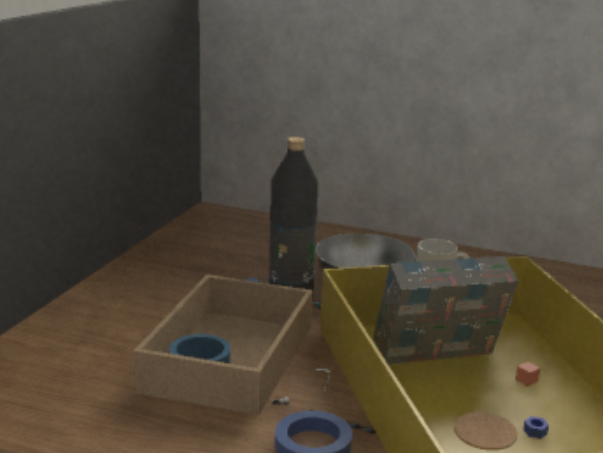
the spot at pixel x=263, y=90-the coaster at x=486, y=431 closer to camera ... The coaster at x=486, y=431
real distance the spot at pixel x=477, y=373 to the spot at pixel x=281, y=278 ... 0.42 m
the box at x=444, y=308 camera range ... 1.40 m
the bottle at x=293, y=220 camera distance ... 1.61 m
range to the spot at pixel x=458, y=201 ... 1.96 m
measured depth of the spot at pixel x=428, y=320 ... 1.41 m
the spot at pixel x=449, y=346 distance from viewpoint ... 1.46 m
